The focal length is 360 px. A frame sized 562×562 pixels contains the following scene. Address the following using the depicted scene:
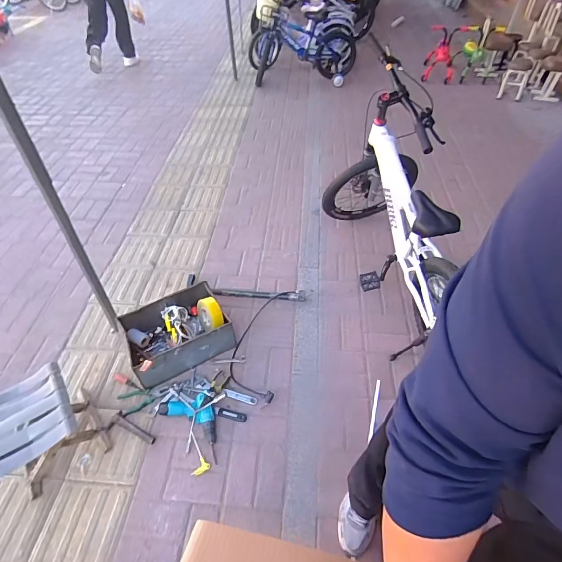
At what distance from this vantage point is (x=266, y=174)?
2.37 metres

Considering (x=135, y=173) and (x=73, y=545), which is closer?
(x=73, y=545)

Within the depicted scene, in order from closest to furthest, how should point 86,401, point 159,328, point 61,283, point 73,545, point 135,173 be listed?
point 73,545 < point 86,401 < point 159,328 < point 61,283 < point 135,173

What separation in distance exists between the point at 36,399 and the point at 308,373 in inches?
36.53

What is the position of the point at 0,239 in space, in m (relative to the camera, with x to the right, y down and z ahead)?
(-1.462, -0.218, 1.880)

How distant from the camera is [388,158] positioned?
143.5cm

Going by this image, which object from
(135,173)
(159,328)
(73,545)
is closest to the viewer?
(73,545)

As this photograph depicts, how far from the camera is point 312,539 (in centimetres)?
110.7

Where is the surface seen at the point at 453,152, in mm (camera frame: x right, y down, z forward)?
(1131, -842, 2368)

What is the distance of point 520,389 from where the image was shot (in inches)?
9.16

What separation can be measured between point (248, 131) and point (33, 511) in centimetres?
232.3

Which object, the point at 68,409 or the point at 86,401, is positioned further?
the point at 86,401

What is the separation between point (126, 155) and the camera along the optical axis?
2526mm

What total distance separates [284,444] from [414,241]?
874 millimetres

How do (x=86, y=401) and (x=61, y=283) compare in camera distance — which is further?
(x=61, y=283)

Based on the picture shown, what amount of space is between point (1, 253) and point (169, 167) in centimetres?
107.7

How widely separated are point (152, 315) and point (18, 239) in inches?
39.02

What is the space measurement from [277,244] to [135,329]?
0.88 meters

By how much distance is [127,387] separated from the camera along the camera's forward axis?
139.0 centimetres

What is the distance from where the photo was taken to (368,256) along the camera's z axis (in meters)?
1.84

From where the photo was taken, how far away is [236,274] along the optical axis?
1.83 meters

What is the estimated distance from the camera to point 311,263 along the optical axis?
1.84 meters

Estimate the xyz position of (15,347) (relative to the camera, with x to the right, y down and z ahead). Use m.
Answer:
(-1.127, 0.281, 1.533)
